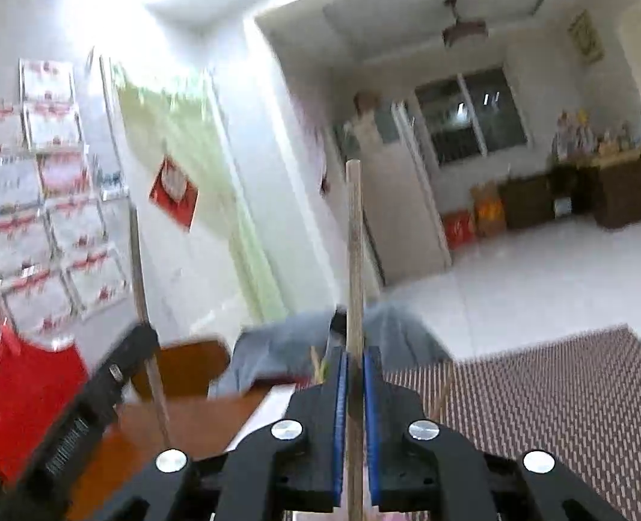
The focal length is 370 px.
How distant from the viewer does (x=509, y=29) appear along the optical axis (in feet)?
11.80

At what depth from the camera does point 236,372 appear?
0.81 m

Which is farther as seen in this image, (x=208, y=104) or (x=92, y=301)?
(x=208, y=104)

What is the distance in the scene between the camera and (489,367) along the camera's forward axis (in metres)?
0.50

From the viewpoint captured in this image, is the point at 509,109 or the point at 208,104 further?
the point at 509,109

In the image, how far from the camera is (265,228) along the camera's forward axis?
7.761 feet

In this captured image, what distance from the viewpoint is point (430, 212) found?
3.45m

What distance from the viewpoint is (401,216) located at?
3538mm

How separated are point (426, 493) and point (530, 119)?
4.95 meters

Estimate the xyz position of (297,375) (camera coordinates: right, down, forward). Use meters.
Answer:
(-0.052, 0.247, 0.774)

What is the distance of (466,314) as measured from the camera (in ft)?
7.76

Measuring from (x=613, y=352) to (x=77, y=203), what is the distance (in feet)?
5.07

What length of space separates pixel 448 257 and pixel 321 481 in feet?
12.05

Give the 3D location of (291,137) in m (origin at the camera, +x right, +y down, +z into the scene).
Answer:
(-0.193, -0.777, 2.267)

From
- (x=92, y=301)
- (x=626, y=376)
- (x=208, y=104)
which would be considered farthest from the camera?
(x=208, y=104)

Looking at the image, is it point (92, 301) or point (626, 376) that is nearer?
point (626, 376)

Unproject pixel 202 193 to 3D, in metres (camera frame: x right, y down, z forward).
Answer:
(-0.698, -0.392, 2.090)

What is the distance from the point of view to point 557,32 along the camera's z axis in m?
3.39

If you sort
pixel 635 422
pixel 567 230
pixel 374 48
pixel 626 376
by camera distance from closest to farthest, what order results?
1. pixel 635 422
2. pixel 626 376
3. pixel 567 230
4. pixel 374 48

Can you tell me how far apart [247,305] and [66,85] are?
1.61 meters

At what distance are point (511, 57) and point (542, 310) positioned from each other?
3.55 meters

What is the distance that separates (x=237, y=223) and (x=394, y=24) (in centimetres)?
271.4

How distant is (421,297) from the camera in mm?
2997
